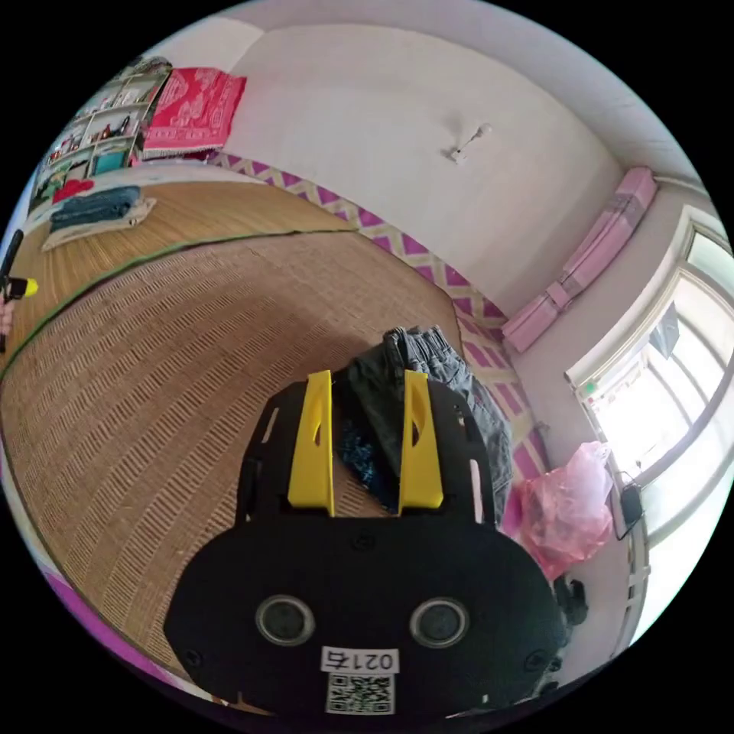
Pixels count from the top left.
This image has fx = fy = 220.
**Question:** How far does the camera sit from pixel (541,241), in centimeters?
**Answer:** Around 127.1 cm.

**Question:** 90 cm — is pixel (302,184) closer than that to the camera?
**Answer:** No.

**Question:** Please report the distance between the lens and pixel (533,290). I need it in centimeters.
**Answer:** Around 151.7 cm.

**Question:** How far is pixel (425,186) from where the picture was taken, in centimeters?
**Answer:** Around 132.1 cm.

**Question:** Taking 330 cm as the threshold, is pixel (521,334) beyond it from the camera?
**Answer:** No.

